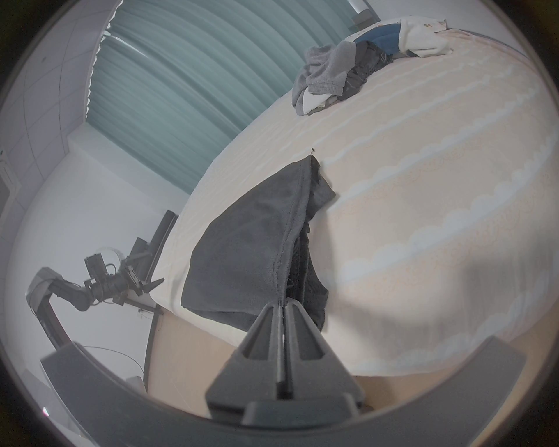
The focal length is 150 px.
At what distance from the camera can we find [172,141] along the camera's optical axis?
1639mm

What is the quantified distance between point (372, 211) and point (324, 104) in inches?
12.79

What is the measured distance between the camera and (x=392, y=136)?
0.140 meters

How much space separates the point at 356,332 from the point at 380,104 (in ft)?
1.014

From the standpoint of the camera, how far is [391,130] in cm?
14.3

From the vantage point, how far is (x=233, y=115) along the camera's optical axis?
1.398 m

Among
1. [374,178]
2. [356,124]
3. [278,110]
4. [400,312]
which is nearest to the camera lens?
[400,312]

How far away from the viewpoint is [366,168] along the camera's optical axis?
0.483 feet

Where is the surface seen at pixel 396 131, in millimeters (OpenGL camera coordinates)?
(144, 113, -137)

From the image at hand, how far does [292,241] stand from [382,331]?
99mm

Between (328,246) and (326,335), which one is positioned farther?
(328,246)

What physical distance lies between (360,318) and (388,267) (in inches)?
1.61

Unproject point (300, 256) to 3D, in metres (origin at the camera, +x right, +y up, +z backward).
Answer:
(0.019, -0.030, -0.135)

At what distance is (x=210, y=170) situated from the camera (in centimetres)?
118.2

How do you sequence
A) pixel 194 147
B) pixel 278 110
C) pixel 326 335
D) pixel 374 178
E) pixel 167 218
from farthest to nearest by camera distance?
pixel 167 218 → pixel 194 147 → pixel 278 110 → pixel 374 178 → pixel 326 335

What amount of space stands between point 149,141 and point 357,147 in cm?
267.0

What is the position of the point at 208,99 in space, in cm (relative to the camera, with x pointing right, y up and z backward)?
(-75.9, 133.3, -123.4)

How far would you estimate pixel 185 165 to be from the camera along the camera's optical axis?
1.976 m

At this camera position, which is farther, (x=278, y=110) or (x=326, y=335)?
(x=278, y=110)

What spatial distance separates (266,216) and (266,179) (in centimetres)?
7.6

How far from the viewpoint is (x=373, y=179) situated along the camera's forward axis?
0.134 meters

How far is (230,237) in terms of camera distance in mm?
225

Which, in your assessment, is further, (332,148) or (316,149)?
(316,149)
